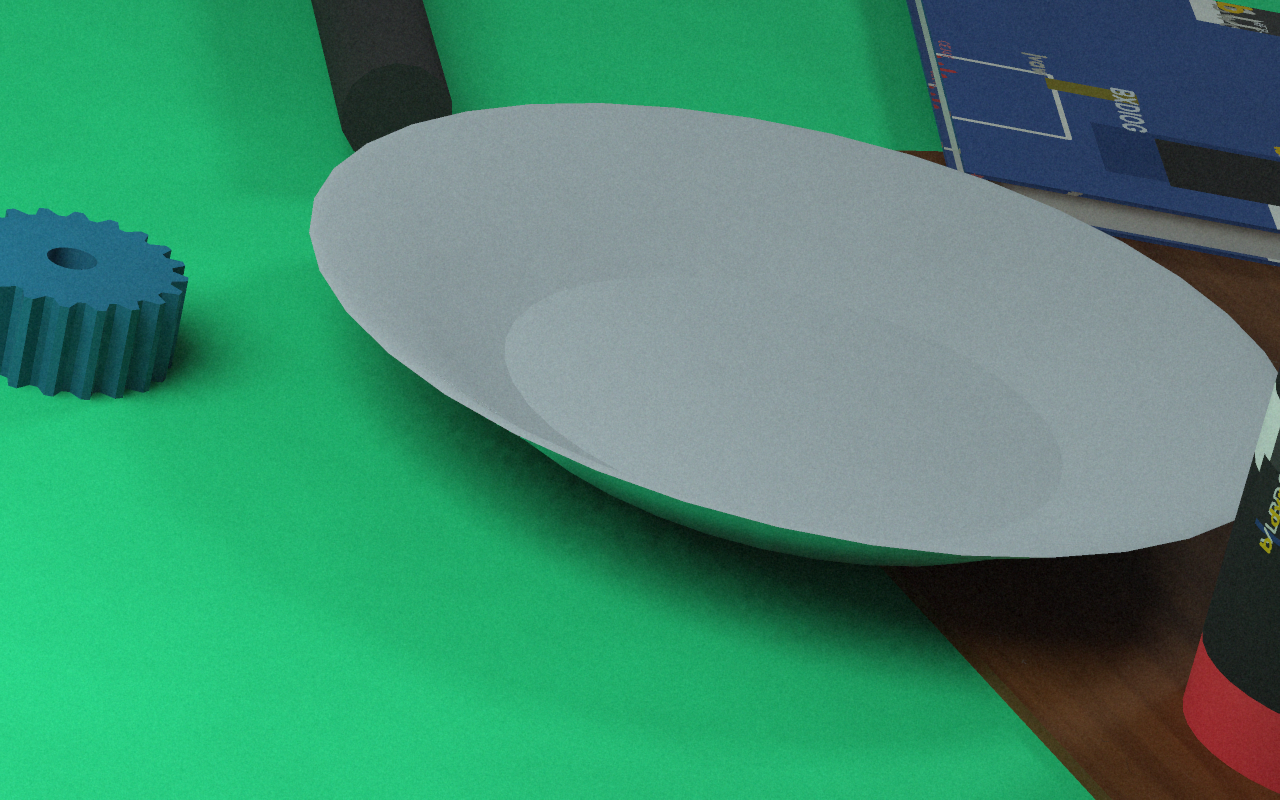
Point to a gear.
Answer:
(85,305)

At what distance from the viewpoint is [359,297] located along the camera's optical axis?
3.275 ft

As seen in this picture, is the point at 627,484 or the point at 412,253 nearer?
the point at 627,484

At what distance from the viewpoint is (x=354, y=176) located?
3.443ft

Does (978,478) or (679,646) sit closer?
(679,646)

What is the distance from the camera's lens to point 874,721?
0.939 m

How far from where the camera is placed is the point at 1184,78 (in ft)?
4.123

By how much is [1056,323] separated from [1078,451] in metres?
0.049

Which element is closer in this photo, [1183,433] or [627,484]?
[627,484]

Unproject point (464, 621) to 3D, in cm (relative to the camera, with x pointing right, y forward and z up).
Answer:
(-3.2, 94.0, -4.1)

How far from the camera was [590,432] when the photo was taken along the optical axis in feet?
3.312

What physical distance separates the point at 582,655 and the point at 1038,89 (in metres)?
0.331

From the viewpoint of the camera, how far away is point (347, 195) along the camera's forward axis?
104.1 centimetres

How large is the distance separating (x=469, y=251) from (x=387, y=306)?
0.055 m

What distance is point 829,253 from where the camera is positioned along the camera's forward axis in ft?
3.627

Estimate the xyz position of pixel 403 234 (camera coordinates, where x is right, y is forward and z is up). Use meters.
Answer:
(-0.049, 1.047, 0.034)

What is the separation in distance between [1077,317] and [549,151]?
119 mm

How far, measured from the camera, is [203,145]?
1.117 metres
